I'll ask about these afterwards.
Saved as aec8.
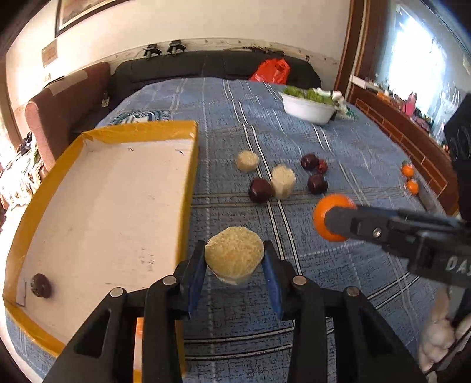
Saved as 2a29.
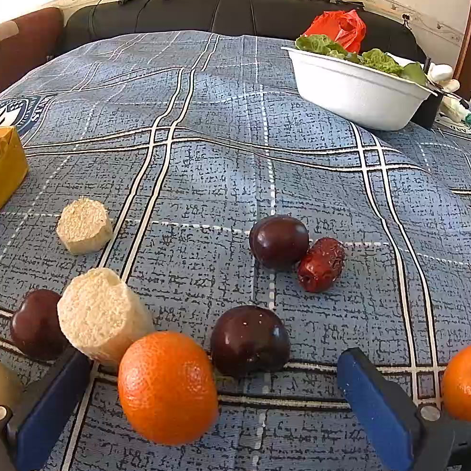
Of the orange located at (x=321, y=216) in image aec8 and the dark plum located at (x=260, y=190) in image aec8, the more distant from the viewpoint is the dark plum.
